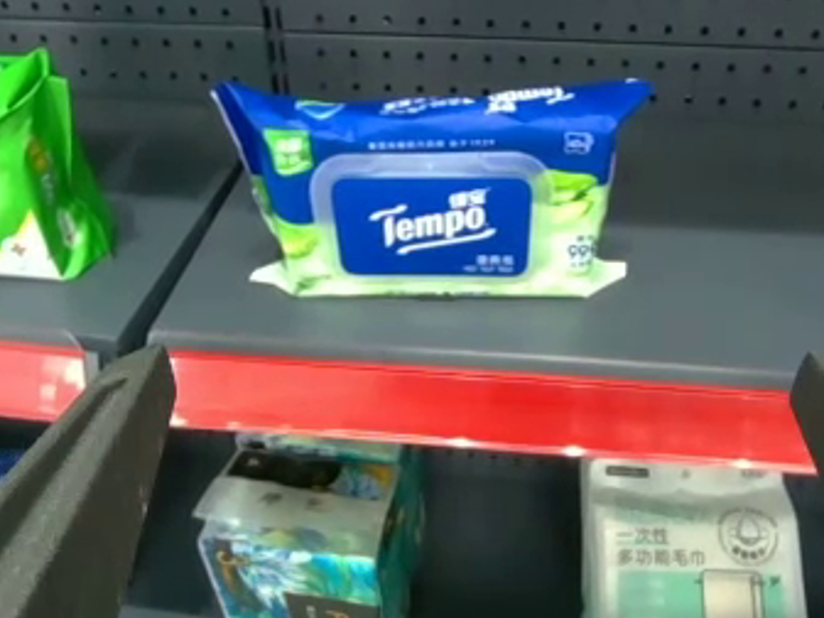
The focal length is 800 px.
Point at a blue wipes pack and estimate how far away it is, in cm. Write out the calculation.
Location: (432, 194)
Opposite edges: (254, 190), (609, 188)
Size in the image = sqrt((609 - 254)^2 + (190 - 188)^2) = 355 px
Physical size ≈ 17.7 cm
Distance from the camera = focal length * physical size / size in the image = 800 * 17.7 / 355 = 39.9 cm
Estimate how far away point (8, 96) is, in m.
0.396
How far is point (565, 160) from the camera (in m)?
0.378
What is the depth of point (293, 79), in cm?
62.9
